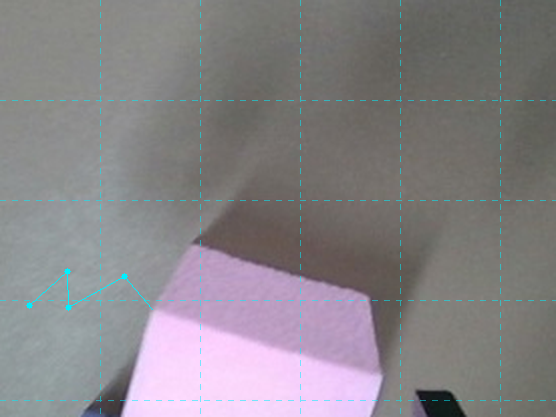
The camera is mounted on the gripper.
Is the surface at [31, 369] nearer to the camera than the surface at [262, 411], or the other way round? surface at [262, 411]
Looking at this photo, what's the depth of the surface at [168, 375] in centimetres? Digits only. 20.2
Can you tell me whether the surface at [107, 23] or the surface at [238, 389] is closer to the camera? surface at [238, 389]
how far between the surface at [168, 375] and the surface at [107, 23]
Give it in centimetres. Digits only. 11.2
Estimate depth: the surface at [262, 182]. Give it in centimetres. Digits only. 25.1
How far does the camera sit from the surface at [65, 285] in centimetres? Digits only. 26.1
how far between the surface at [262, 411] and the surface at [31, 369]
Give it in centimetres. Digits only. 10.4
